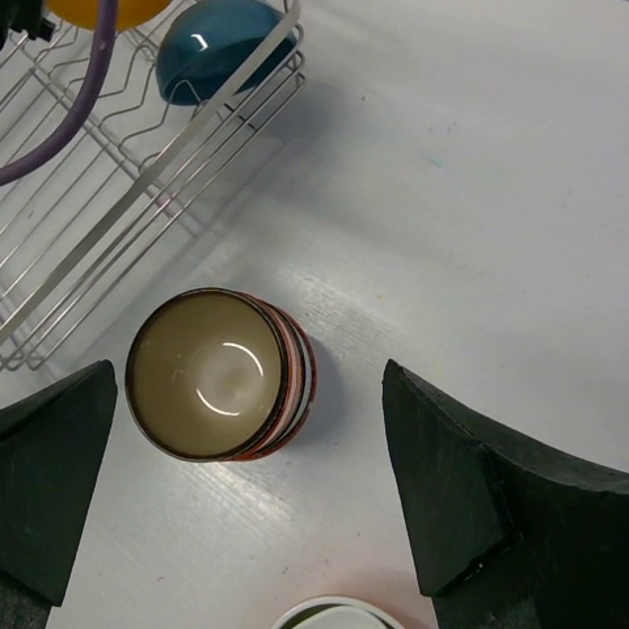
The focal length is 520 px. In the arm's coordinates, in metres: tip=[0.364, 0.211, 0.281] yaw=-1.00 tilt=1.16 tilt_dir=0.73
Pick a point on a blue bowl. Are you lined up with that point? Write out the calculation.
Blue bowl: pixel (215, 36)
Spot straight below the gripper: (377, 420)
Error right in the image: about -0.082 m
Error up in the image: about 0.262 m
Image right, in the arm's axes = (cos(yaw), sin(yaw)) = (cos(-1.00), sin(-1.00)) = (0.540, -0.841)
Image up, in the arm's axes = (-sin(yaw), cos(yaw)) = (0.841, 0.540)
Move = error right * image right + error up * image up = -0.082 * (0.540, -0.841) + 0.262 * (0.841, 0.540) = (0.176, 0.210) m
Target = tip + move = (0.364, 0.211) + (0.176, 0.210) = (0.540, 0.421) m
Distance to move = sqrt(0.176^2 + 0.210^2) = 0.274 m
Lined up (within 0.02 m)? 0.274 >= 0.02, so no
